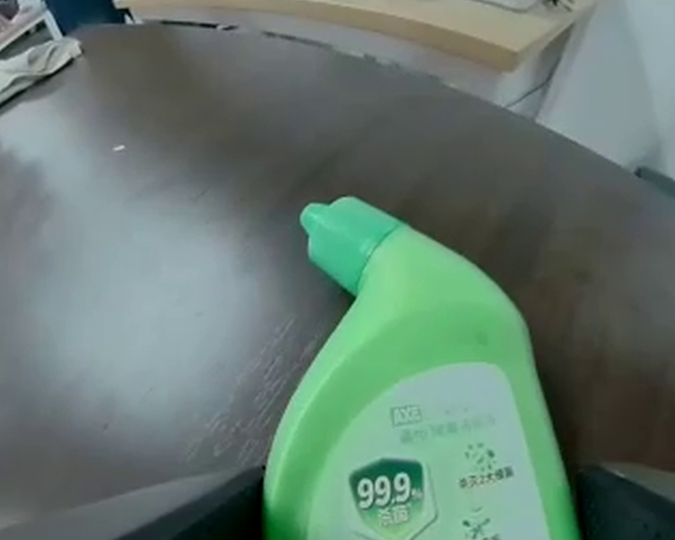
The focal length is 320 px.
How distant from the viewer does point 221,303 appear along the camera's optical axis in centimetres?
14.9

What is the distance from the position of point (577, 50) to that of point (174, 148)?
1.272m

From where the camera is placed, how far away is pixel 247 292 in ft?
0.493

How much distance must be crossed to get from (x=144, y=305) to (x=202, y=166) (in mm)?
98

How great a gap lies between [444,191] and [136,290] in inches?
6.65

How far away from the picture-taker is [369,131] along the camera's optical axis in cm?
20.7

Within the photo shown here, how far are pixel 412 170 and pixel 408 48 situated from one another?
25.5cm

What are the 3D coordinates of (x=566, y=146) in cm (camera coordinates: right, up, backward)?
(15.4, 9.3, -18.4)

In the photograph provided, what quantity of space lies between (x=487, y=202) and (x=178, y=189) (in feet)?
0.598

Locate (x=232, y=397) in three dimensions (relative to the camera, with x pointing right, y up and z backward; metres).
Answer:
(-0.043, -0.049, -0.124)

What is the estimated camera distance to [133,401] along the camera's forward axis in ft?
0.422

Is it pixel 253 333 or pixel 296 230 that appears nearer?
pixel 253 333

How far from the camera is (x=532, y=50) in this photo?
0.285 meters

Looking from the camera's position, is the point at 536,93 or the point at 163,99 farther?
the point at 536,93

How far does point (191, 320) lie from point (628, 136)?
1493 mm

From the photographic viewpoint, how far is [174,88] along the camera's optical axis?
0.286 meters

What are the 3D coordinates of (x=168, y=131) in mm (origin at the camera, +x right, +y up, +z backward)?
(-133, 106, -243)

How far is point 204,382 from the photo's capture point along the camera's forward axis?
5.08 inches

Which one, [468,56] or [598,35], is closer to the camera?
[468,56]

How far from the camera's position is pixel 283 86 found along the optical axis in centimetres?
25.4

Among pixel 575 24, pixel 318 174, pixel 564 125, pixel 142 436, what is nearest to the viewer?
pixel 142 436

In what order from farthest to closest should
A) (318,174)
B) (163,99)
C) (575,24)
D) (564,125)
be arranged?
1. (564,125)
2. (575,24)
3. (163,99)
4. (318,174)

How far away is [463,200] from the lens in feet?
0.542
